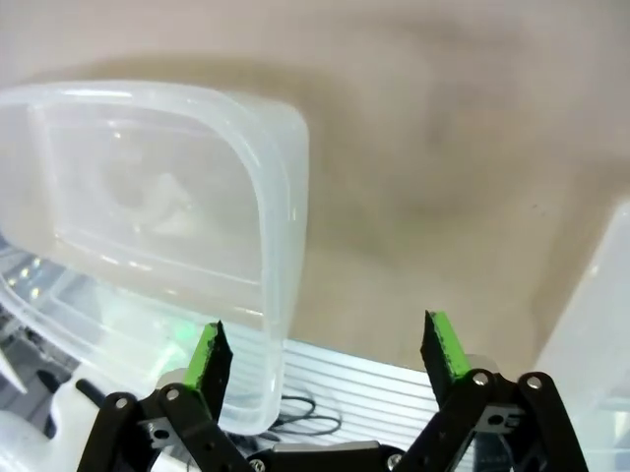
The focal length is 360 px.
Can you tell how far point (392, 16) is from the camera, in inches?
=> About 6.1 in.
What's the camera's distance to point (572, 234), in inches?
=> I'd estimate 7.2 in.
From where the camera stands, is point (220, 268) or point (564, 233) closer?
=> It's point (564, 233).
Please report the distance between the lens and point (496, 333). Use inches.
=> Point (496, 333) sits about 9.2 in away.
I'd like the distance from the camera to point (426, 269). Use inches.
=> Somewhere near 8.9 in.
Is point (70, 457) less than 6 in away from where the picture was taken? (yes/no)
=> no
